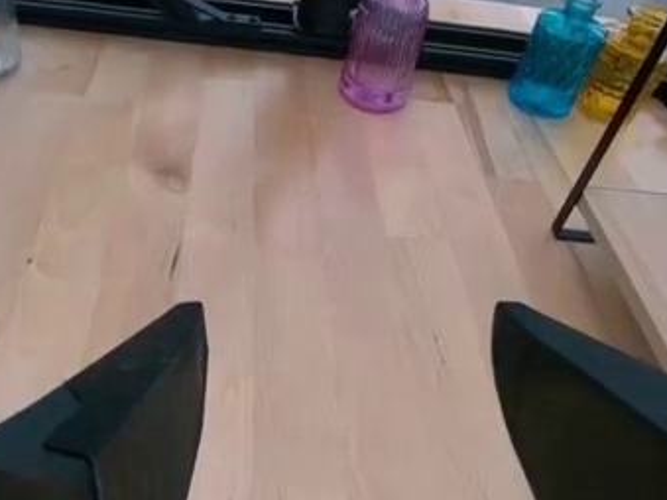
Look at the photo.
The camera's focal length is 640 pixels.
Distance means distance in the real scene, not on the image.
The distance of the spot at (469, 87) from the spot at (128, 272) is about 16 inches.
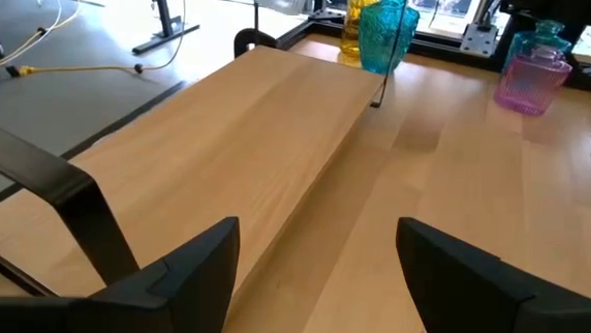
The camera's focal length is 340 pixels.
The distance of the spot at (393, 220) from the spot at (418, 241) is about 9 inches.
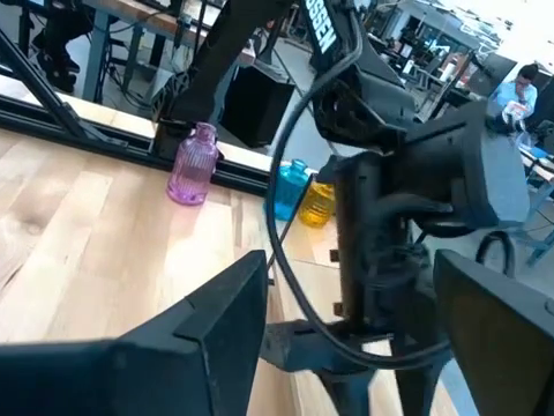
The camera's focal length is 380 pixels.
The distance of the spot at (410, 250) from the spot at (157, 49) is about 130 inches.
